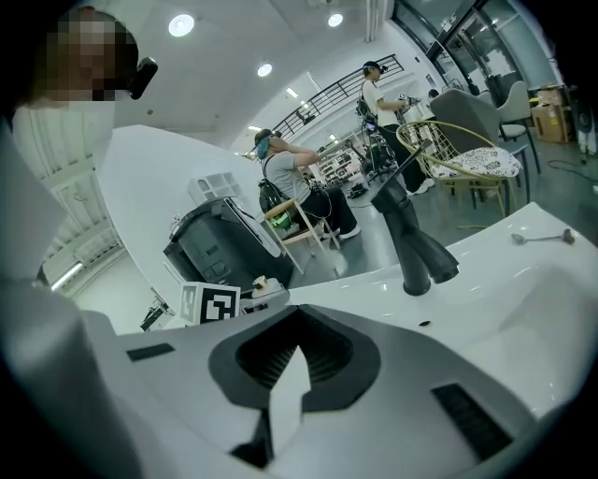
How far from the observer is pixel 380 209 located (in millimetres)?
158

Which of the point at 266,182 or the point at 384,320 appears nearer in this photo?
the point at 384,320

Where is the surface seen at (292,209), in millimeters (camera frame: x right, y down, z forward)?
(-50, -218, 1097)

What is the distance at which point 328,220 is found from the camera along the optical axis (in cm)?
132.8

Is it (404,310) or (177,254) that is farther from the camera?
(177,254)

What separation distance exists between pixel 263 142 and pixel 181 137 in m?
2.852

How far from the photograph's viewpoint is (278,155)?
953mm

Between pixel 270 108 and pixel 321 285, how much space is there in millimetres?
7383

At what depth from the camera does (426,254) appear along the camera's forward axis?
110 mm

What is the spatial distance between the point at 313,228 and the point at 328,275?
1.382 ft

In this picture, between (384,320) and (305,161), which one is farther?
(305,161)

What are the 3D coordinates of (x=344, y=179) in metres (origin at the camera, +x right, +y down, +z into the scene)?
(1.651, -2.117, 4.861)

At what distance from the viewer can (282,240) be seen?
1.239 meters

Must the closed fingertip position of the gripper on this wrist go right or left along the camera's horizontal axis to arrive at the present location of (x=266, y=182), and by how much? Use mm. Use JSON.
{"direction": "left", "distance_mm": 255}

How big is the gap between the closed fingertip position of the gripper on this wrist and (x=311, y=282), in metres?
1.157

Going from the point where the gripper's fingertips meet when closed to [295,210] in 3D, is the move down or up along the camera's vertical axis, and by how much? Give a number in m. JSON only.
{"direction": "up", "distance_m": 0.267}

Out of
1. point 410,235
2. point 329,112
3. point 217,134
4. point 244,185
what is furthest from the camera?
point 217,134

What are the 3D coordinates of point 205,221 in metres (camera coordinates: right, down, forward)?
(-0.697, -0.115, 0.934)

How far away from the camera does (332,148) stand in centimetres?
473.8

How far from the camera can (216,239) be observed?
37.99 inches

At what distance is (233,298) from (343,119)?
606.9cm

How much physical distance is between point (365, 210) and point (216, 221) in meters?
1.785

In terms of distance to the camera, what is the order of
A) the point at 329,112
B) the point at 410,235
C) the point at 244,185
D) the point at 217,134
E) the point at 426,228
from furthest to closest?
1. the point at 217,134
2. the point at 329,112
3. the point at 244,185
4. the point at 426,228
5. the point at 410,235

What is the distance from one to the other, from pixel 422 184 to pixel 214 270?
232.7 cm

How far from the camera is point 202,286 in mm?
168

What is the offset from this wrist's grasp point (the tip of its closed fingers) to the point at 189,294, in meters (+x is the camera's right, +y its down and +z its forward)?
(-0.154, 0.031, 0.062)

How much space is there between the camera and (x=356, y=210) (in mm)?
2059
